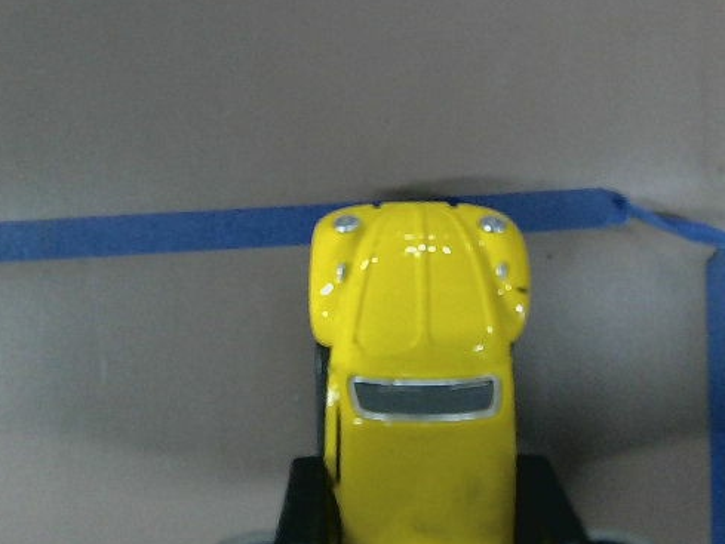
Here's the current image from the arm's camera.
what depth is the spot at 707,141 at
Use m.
Approx. 0.172 m.
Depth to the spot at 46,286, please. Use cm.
Approx. 17.8 cm.
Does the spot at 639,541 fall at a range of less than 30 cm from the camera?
Yes.
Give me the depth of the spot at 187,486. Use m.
Approx. 0.184 m.
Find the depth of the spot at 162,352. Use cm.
Approx. 18.0 cm.
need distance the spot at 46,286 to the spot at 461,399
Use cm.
Approx. 11.0 cm.
